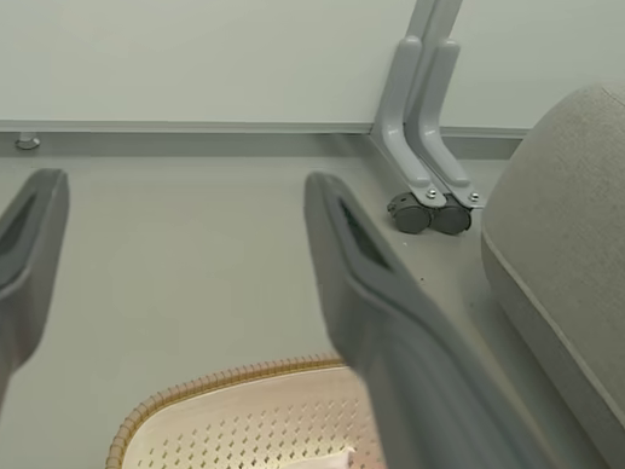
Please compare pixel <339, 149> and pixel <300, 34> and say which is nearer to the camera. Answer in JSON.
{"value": "pixel <300, 34>"}
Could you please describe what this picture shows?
Two grey gripper fingers reach over a pale floor towards a light-coloured basket with a tan rim, with a grey upholstered piece on the right and a white panel and wheeled metal legs behind.
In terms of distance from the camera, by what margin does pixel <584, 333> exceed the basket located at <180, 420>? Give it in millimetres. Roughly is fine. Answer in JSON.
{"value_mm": 169}
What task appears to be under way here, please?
The gripper seems to be moving near a basket, perhaps to pick something up or put it in.
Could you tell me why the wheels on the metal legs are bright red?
They aren't red; they're dark grey.
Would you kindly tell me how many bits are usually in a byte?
Eight bits.
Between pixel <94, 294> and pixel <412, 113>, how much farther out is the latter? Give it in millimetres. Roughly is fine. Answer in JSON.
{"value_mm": 322}
